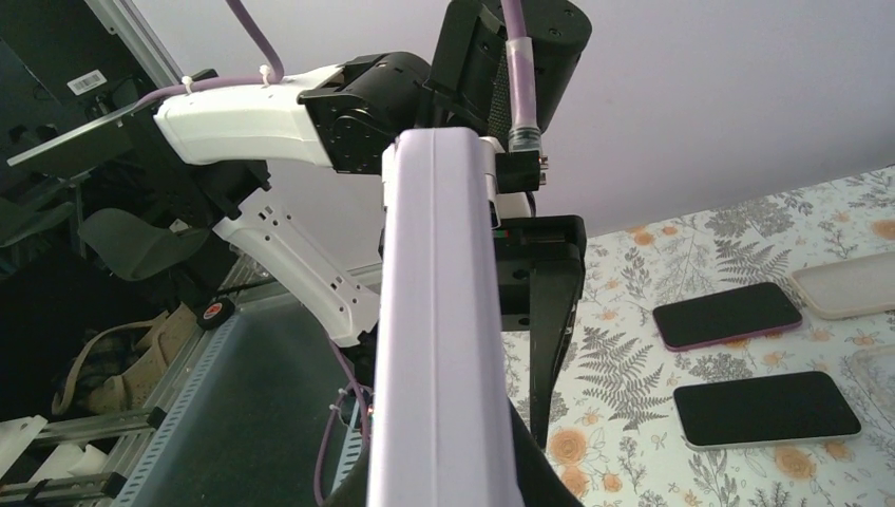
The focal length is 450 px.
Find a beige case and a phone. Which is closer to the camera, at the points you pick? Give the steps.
Beige case: pixel (846, 289), depth ≈ 51.6 cm
Phone: pixel (762, 411), depth ≈ 44.7 cm
Depths: 44.7 < 51.6
Closer: phone
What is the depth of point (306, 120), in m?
0.296
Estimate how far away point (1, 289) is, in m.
1.145
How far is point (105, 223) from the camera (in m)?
1.889
